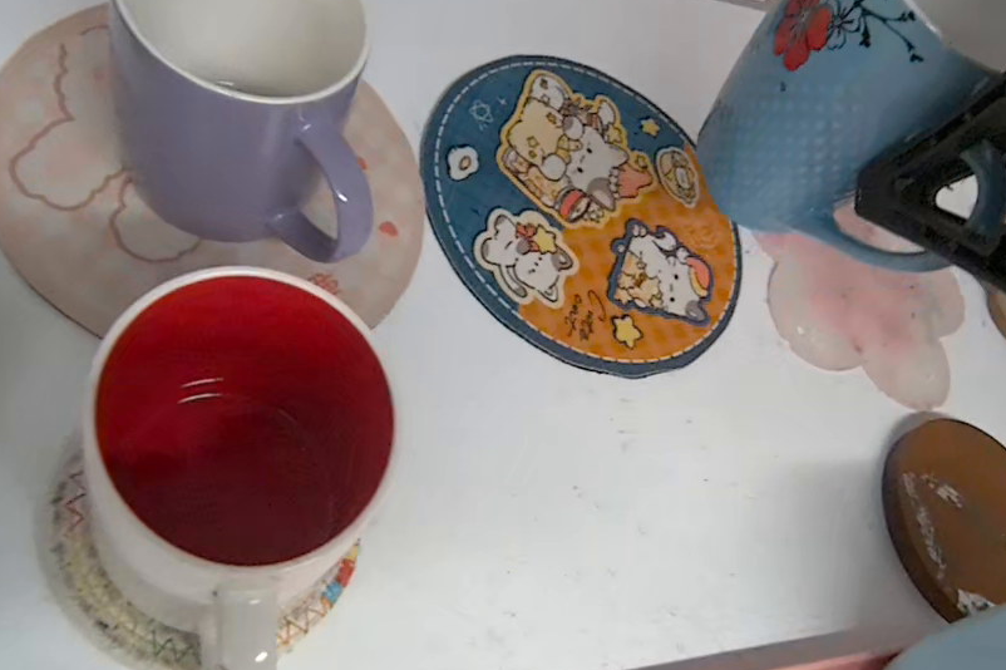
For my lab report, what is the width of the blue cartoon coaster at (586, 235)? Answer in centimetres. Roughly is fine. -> 18 centimetres
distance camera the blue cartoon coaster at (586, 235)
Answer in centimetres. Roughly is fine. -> 42 centimetres
